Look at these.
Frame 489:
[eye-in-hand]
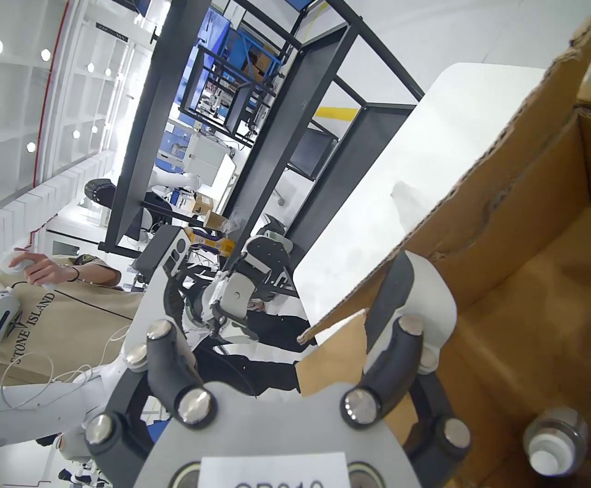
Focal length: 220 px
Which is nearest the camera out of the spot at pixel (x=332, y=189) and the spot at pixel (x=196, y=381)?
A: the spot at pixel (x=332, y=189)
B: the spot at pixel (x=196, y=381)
B
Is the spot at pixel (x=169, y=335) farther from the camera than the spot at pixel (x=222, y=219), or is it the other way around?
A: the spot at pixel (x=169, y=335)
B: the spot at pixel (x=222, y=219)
B
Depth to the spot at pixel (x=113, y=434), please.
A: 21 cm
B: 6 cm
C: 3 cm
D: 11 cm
B
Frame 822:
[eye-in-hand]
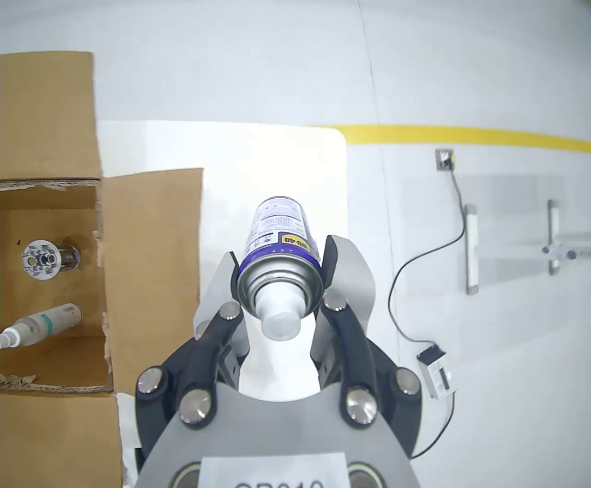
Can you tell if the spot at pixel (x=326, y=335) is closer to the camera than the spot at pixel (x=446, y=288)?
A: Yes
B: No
A
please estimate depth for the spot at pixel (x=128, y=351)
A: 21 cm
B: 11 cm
A
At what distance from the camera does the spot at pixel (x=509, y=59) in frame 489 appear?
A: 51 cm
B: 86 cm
B
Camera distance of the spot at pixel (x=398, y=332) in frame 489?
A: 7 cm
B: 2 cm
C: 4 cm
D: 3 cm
A
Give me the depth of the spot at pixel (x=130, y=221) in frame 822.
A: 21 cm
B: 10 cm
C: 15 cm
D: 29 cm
A
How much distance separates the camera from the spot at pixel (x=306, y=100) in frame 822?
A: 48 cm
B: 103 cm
B
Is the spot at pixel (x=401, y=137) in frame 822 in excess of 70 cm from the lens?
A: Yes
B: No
A
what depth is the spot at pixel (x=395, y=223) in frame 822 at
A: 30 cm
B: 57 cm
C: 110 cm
C
